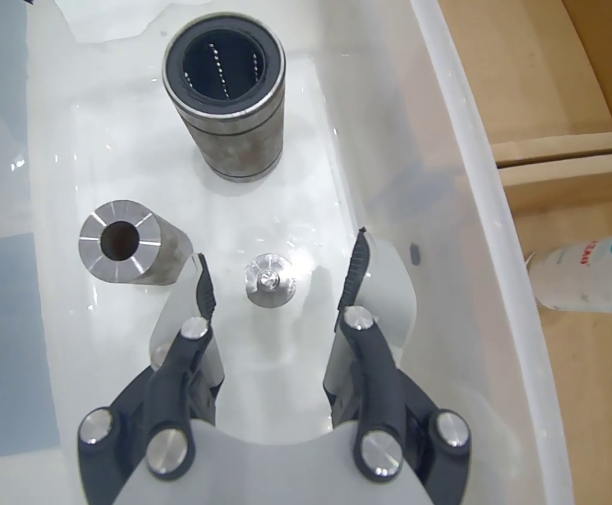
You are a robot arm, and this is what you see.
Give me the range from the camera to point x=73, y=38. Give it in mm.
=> 139 mm
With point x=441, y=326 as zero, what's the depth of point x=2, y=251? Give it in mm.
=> 45 mm
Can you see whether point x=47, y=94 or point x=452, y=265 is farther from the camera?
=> Point x=47, y=94
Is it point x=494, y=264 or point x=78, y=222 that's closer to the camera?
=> Point x=494, y=264
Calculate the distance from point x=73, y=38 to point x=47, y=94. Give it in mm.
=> 59 mm
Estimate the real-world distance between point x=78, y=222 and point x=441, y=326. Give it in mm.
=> 211 mm
